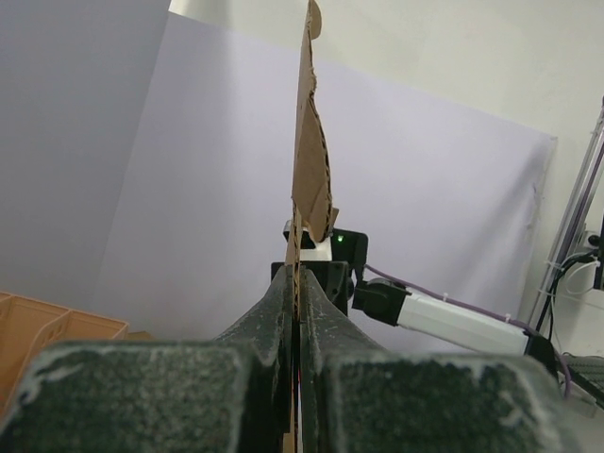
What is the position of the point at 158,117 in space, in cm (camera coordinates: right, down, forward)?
(-34.9, -27.2, 89.7)

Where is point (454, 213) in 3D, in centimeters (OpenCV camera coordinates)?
(37.5, -3.7, 90.2)

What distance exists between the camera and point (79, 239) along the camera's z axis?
83.2 centimetres

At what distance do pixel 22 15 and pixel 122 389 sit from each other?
733mm

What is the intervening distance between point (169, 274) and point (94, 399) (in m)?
0.933

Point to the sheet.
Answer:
(310, 159)

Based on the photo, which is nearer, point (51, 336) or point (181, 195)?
point (51, 336)

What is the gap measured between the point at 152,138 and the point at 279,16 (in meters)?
0.429

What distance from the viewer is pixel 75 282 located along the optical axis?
864mm

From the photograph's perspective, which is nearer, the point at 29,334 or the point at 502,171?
the point at 29,334

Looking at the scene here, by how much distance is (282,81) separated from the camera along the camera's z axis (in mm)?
886

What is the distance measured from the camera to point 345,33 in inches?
35.48

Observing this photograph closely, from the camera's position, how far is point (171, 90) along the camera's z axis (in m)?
0.891

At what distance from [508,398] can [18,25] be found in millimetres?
749

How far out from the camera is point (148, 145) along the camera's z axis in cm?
90.3

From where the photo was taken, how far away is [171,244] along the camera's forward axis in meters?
0.909

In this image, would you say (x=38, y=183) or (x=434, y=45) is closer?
(x=38, y=183)

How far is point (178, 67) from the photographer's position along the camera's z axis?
2.912 ft
